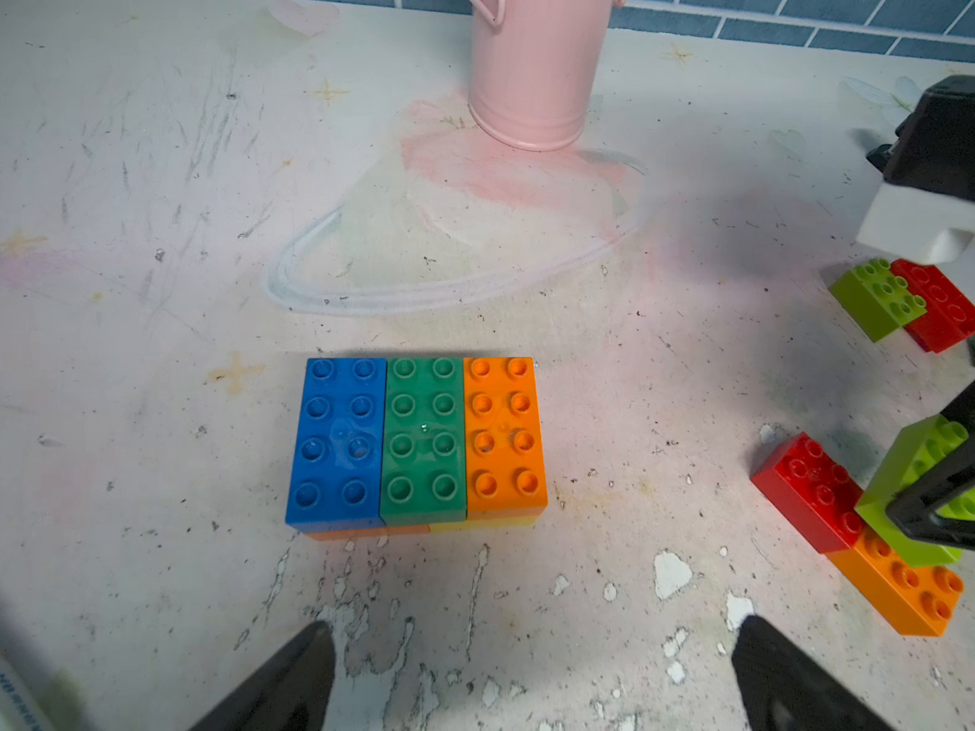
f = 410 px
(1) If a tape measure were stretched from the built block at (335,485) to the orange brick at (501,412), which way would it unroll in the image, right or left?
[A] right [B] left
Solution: A
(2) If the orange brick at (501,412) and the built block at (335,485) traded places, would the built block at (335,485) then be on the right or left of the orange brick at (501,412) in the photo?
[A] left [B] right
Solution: B
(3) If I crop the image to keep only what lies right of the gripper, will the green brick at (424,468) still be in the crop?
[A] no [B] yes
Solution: A
